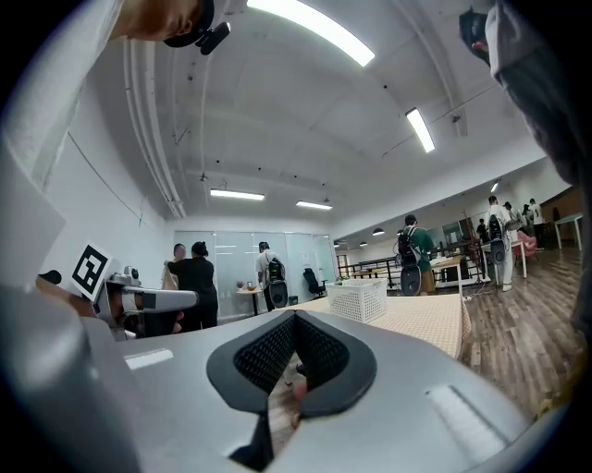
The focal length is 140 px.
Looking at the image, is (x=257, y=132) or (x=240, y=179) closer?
(x=257, y=132)

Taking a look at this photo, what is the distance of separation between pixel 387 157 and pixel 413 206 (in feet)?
4.886

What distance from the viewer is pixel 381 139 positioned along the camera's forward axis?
2.546 meters

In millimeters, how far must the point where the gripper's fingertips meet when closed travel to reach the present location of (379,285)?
775

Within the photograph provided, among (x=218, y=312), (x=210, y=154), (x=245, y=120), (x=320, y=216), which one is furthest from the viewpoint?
(x=320, y=216)

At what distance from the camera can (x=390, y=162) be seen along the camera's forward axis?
3221 mm

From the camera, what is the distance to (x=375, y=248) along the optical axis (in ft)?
20.989

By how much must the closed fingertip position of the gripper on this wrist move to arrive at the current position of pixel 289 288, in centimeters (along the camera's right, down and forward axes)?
(-16.8, 146.0, 402.4)

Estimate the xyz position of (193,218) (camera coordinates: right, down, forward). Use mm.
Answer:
(-2752, -564, 3270)

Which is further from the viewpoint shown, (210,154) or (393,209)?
(393,209)

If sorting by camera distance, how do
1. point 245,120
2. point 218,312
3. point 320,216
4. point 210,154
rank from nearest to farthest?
point 245,120
point 210,154
point 218,312
point 320,216

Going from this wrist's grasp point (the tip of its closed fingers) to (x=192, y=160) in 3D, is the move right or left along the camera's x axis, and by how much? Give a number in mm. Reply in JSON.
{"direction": "left", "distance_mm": 2342}

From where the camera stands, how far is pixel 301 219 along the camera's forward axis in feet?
16.417

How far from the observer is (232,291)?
3.341 metres

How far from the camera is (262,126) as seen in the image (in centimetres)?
216.7

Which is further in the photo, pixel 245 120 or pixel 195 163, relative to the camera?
pixel 195 163

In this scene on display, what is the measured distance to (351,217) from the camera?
15.587 feet

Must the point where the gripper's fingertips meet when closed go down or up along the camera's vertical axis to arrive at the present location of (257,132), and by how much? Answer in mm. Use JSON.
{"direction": "up", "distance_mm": 2143}

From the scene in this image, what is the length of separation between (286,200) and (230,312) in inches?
153.91

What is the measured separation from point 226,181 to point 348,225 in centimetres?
417.3

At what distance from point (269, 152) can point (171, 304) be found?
342.5 centimetres

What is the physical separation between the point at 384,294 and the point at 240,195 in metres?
3.047

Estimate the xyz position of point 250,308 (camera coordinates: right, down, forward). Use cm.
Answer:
(-122.5, 185.7, 344.8)

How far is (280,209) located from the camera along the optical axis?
467.0 centimetres

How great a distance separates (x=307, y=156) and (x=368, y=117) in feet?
5.271

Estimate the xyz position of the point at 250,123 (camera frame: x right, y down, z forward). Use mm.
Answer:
(-836, -2137, 2067)

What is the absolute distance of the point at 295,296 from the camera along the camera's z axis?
4.038m
